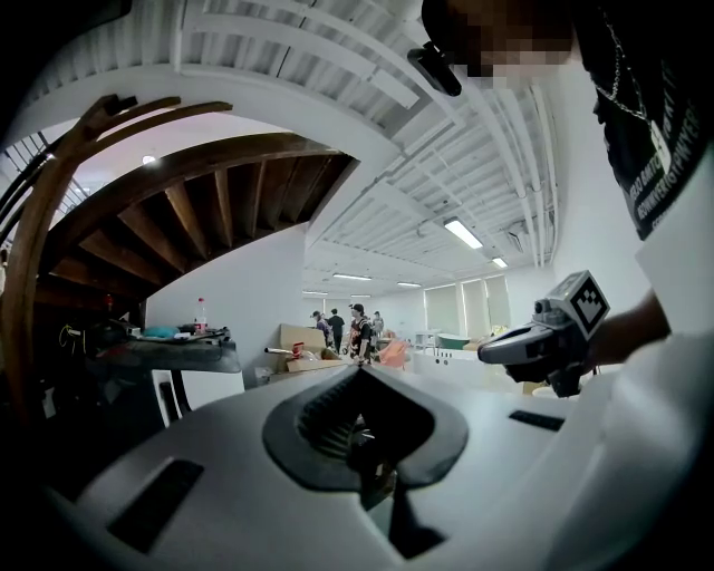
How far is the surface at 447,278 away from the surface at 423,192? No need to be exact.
As the crow flies, the surface at 447,278 to the surface at 423,192 is 487 cm.
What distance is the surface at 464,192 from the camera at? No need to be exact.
The z-distance from the camera to the surface at 464,192 is 168 cm.
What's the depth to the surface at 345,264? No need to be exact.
In camera coordinates, the surface at 345,264 has a depth of 448 cm.
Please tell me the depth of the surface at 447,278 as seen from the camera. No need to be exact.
The surface at 447,278 lies at roughly 585 cm from the camera.
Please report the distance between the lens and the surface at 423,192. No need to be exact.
In this image, the depth of the surface at 423,192 is roughly 182 cm.
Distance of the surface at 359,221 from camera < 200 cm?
Nope.
